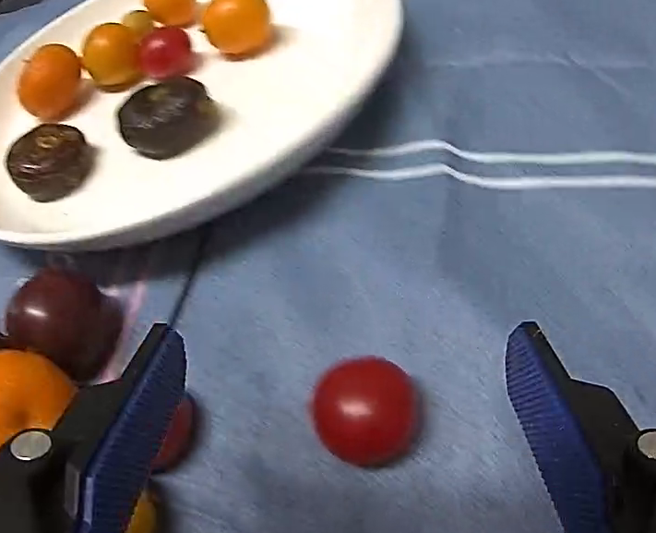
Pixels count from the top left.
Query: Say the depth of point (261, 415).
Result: The camera's distance to point (261, 415) comes out to 17.4 centimeters.
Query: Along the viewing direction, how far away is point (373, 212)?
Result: Point (373, 212) appears at a camera distance of 21.4 centimeters.
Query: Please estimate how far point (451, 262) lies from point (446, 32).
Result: The 3D distance between point (451, 262) and point (446, 32) comes to 15.0 centimeters.
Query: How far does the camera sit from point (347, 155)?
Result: Seen from the camera, point (347, 155) lies at a depth of 23.6 centimeters.
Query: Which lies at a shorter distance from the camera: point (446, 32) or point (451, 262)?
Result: Looking at point (446, 32) and point (451, 262), what sits nearer the lens is point (451, 262).
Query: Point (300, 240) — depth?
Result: The range from the camera to point (300, 240) is 21.4 centimeters.
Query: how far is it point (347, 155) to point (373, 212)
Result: A straight line from point (347, 155) to point (373, 212) would be 3.6 centimeters long.
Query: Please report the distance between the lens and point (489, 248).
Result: From the lens, point (489, 248) is about 19.2 centimeters away.
